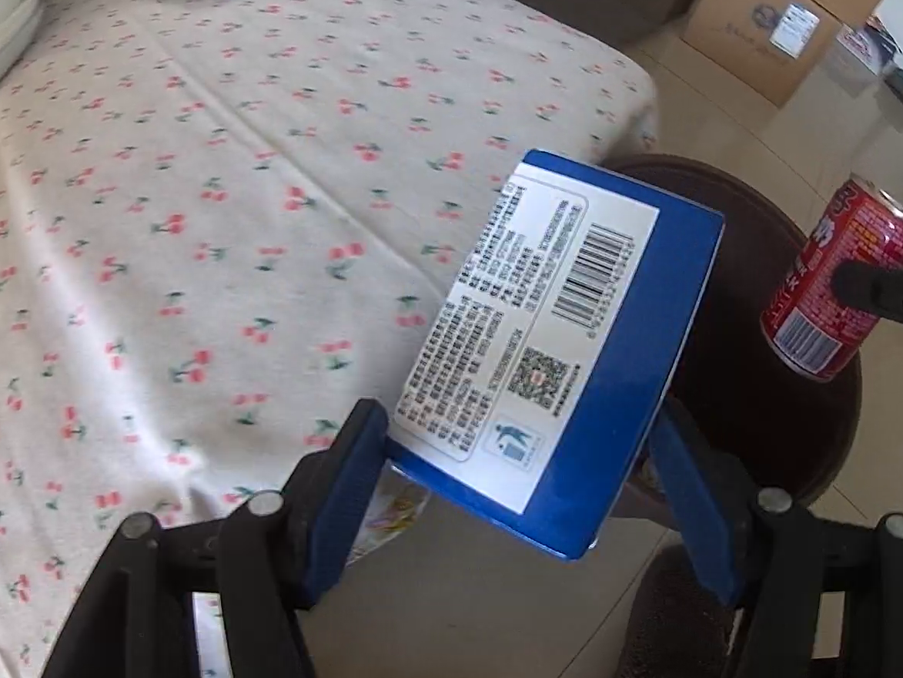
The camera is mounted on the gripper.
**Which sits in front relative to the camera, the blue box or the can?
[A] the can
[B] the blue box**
[B] the blue box

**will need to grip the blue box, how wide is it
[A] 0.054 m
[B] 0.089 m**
[A] 0.054 m

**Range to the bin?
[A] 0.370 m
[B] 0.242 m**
[A] 0.370 m

